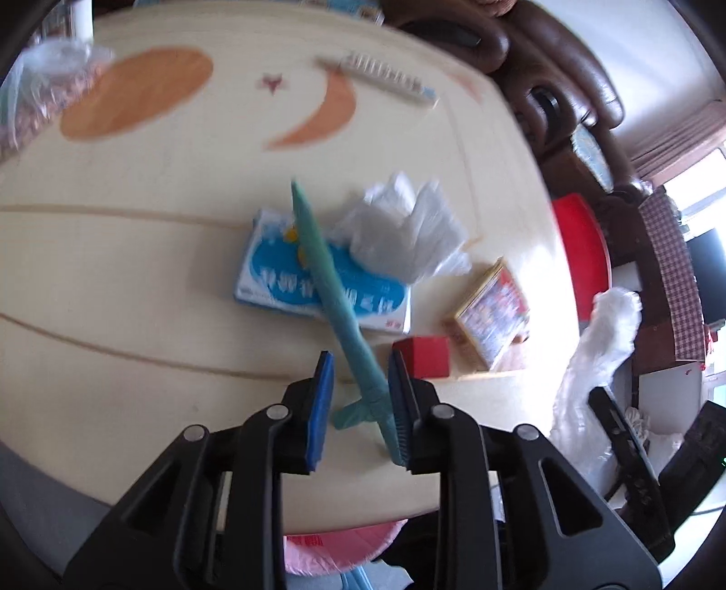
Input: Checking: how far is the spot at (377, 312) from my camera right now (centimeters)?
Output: 17.7cm
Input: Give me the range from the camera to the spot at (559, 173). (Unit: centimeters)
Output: 113.6cm
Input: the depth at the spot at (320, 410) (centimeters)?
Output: 8.4cm
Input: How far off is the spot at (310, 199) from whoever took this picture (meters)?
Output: 0.209m
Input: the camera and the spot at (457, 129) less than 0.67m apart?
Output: yes
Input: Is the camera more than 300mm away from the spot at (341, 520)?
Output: no
